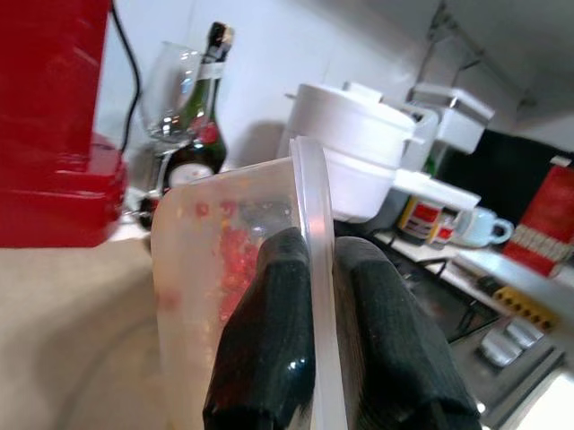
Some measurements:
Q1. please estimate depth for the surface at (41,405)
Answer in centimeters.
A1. 18.9

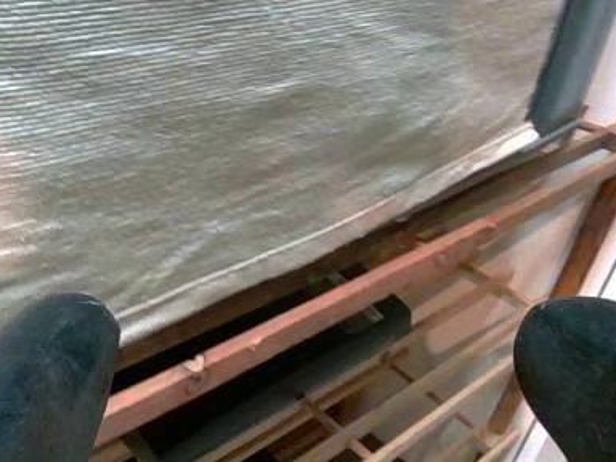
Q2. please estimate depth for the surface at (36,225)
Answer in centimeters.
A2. 18.2

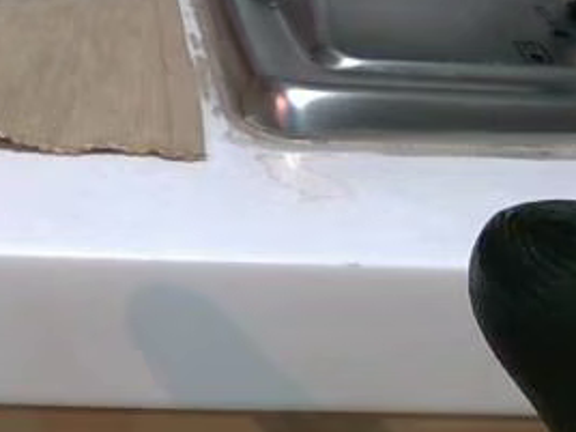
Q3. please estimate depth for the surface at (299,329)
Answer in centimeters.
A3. 16.7

